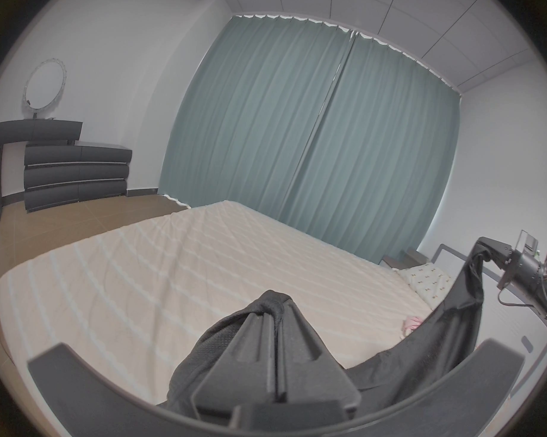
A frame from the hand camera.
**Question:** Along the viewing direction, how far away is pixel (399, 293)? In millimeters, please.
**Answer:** 744 mm

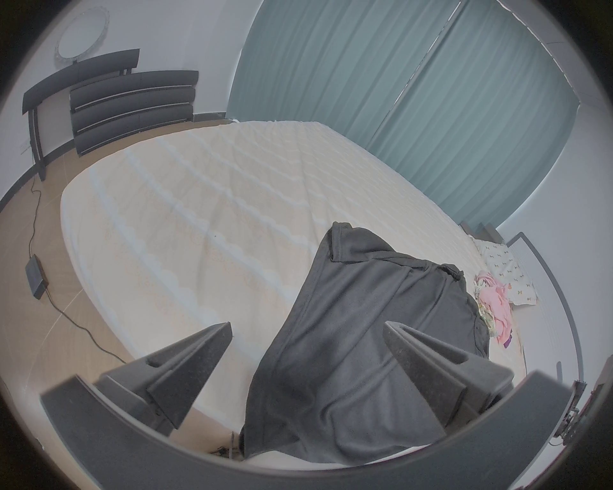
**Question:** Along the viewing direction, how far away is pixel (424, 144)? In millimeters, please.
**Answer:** 1117 mm

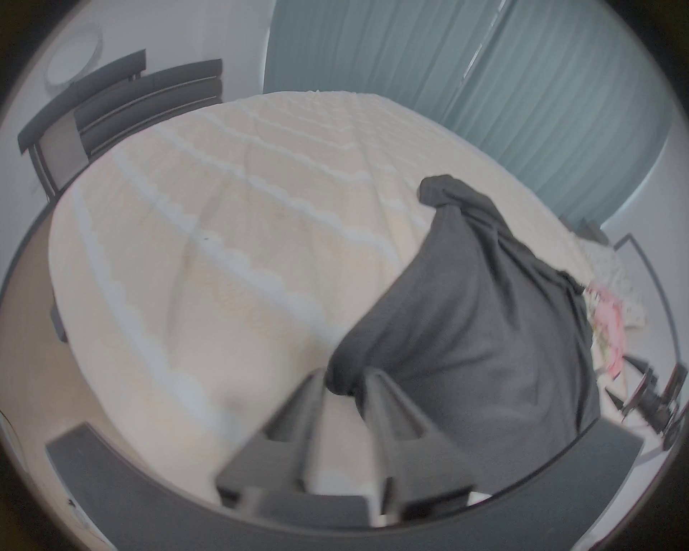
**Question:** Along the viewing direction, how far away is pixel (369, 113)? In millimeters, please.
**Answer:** 431 mm

